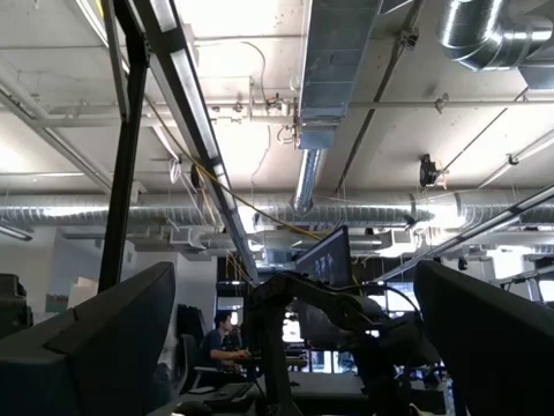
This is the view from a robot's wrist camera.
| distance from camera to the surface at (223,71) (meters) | 2.44 |
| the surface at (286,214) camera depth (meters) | 4.08 |
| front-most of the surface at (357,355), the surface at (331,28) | surface at (357,355) |
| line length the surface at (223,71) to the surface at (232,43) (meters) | 0.25 |
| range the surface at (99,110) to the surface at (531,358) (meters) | 3.08 |
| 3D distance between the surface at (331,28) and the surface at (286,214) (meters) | 2.53 |
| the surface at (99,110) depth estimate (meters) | 2.73 |
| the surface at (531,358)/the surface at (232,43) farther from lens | surface at (232,43) |
